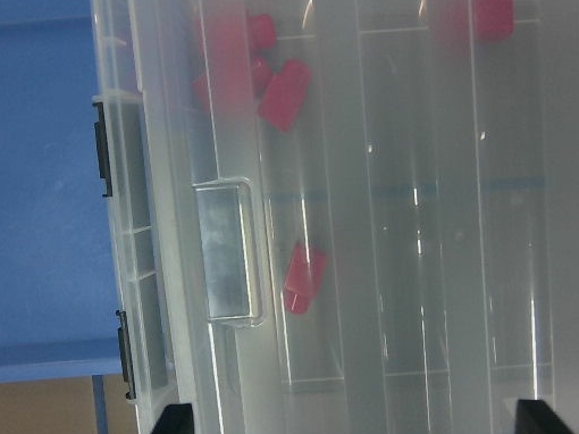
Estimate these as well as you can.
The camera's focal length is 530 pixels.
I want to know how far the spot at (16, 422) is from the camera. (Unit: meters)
It's about 0.500 m away.
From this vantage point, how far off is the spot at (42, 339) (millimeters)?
490 mm from the camera.
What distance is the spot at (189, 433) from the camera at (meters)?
The camera is 0.141 m from the spot at (189, 433).
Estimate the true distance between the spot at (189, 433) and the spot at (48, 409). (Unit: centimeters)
Roughly 42.5 cm in a straight line.
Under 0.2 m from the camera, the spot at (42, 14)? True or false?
False
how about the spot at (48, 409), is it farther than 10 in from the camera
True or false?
True
